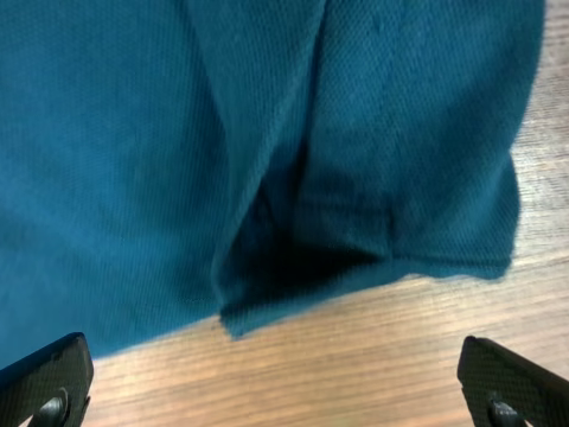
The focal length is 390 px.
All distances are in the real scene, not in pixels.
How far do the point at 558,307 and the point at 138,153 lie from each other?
0.614ft

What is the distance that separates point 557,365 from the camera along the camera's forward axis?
20.1 cm

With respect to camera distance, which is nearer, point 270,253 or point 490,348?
point 490,348

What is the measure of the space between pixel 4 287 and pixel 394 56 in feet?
0.451

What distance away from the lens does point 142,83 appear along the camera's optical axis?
0.312 feet

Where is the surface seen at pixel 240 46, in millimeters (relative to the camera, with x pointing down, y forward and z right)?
(-38, 87, -10)

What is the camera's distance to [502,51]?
0.313 ft

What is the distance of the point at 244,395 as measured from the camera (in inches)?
6.88

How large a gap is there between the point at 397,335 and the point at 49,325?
0.137 m

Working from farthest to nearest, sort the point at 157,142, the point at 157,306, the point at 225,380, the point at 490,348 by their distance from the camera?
the point at 225,380, the point at 157,306, the point at 157,142, the point at 490,348

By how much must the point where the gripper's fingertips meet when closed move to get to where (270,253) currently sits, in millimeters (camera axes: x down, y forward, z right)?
(-22, 24, -4)

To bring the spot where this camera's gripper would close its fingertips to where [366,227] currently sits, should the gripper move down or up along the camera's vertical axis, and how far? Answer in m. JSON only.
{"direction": "up", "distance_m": 0.031}

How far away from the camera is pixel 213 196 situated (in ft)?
0.376

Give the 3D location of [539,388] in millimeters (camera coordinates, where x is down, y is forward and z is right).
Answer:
(31, 68, 46)

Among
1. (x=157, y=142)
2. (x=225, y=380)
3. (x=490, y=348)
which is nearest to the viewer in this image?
(x=490, y=348)

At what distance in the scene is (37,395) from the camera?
73 millimetres

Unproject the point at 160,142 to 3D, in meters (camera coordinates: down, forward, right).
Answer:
(-0.019, 0.104, -0.034)

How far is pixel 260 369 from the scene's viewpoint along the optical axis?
6.53 inches

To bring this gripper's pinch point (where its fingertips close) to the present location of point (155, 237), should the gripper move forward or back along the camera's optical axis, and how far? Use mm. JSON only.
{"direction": "forward", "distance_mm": 26}

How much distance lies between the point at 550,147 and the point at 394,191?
6.0 cm

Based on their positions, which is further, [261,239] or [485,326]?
[485,326]

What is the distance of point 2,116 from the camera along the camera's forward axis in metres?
0.094

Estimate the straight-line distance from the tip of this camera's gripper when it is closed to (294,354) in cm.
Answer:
7.3

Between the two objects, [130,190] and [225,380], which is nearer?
[130,190]

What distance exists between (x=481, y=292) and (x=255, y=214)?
10.6 centimetres

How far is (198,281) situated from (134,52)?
7.5cm

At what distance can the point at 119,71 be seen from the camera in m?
0.093
